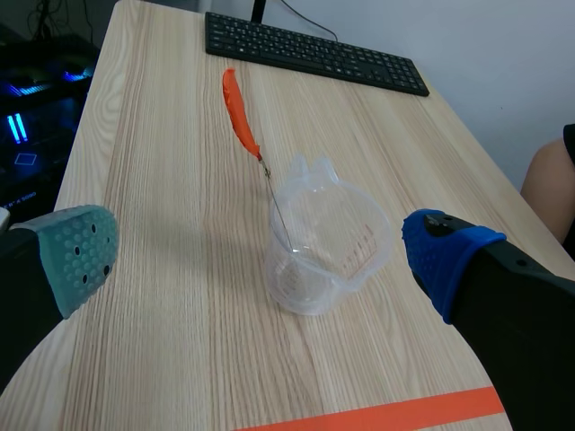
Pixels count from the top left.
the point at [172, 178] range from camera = 35.4 cm
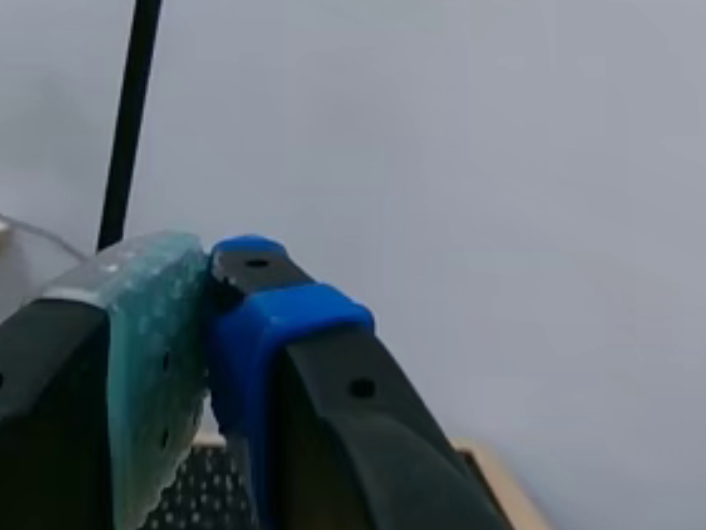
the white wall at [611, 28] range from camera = 75.0 cm
